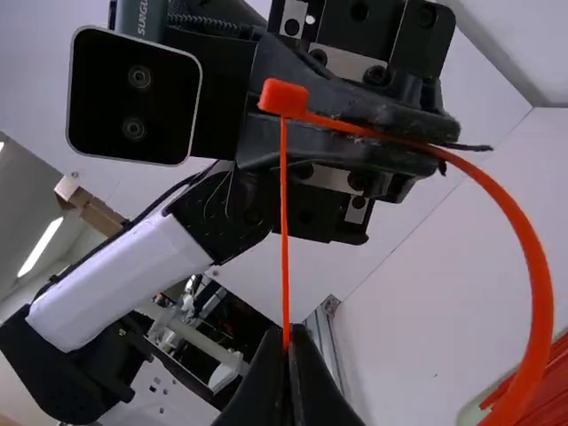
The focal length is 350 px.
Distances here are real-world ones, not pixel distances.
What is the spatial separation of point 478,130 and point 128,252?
762mm

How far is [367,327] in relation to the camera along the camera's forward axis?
2.389 feet

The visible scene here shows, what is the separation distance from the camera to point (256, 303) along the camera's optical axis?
2.930 feet

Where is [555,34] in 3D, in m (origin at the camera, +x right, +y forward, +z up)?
(0.437, 0.559, 0.296)

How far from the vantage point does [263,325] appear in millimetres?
1932

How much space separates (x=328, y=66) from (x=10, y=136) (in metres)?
0.88

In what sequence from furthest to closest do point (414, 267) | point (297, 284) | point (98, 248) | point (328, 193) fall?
point (297, 284) > point (414, 267) > point (98, 248) > point (328, 193)

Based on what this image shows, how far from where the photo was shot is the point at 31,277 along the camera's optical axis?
4448mm

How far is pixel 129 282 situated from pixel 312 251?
23.62 inches

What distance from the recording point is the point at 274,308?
895 millimetres

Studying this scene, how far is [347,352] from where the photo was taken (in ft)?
2.40

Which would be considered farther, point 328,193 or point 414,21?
point 328,193

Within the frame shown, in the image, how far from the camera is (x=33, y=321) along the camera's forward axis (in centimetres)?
29.9

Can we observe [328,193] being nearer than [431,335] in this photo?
Yes

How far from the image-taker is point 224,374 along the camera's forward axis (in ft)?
3.84

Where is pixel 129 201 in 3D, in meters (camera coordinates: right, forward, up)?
(-0.358, 0.796, 0.037)

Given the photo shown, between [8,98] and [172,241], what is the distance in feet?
2.44
